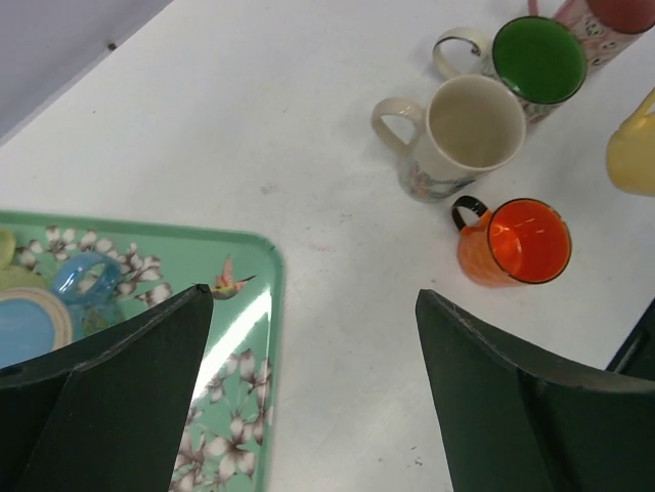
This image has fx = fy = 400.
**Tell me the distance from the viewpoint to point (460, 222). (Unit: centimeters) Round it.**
Around 46cm

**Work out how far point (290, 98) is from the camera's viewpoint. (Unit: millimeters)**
Around 495mm

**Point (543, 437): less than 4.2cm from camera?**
No

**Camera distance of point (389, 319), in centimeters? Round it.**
Around 46cm

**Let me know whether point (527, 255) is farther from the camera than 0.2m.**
Yes

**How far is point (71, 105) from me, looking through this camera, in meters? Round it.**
Around 0.47m

